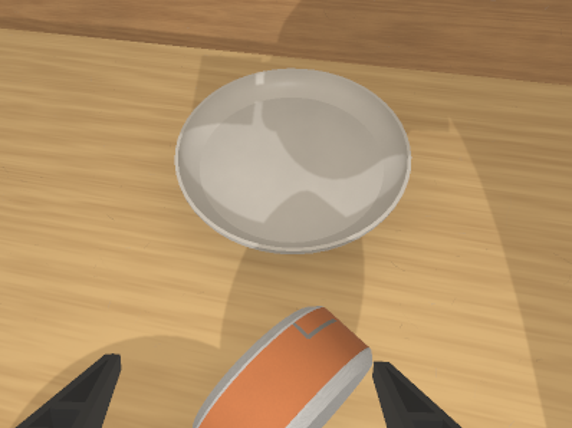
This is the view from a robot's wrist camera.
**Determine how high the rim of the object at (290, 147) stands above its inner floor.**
Approx. 0.6 inches

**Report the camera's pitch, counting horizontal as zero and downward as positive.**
Approx. 58 deg

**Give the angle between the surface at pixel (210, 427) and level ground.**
Approx. 49 deg

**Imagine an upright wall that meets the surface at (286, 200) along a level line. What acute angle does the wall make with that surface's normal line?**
Approx. 0 deg

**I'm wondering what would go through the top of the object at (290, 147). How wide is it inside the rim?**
Approx. 6.0 inches

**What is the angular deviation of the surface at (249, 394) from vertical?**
Approx. 71 deg

